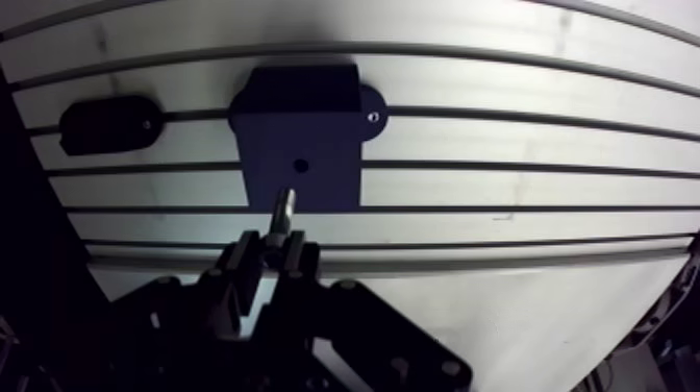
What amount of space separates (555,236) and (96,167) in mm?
472

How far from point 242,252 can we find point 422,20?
0.637ft

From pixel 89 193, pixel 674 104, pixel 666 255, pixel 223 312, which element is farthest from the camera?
pixel 666 255

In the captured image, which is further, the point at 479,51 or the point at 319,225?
the point at 319,225

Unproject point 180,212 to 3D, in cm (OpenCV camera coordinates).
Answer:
(-15.9, 0.5, 36.2)

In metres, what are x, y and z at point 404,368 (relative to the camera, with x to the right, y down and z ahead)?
(0.015, 0.040, 0.093)

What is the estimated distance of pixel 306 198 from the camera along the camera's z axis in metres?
0.258

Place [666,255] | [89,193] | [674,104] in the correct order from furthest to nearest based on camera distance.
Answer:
[666,255]
[89,193]
[674,104]

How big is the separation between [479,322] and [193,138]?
1.297ft

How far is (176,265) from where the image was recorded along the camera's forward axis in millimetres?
401

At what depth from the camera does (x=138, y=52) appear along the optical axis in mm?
252

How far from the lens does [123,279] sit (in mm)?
409

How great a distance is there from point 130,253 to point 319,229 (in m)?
0.221

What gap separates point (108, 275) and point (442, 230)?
0.376 m

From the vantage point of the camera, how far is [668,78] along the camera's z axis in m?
0.256

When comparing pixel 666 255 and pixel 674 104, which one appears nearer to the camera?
pixel 674 104

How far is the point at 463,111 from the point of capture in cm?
29.8

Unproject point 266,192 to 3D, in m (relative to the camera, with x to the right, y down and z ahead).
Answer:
(-0.051, -0.009, 0.254)

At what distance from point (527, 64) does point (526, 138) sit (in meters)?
0.067

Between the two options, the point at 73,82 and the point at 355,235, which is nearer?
the point at 73,82

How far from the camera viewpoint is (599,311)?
477 mm

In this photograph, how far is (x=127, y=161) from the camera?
31.9 cm

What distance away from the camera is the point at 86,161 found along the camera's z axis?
316 mm
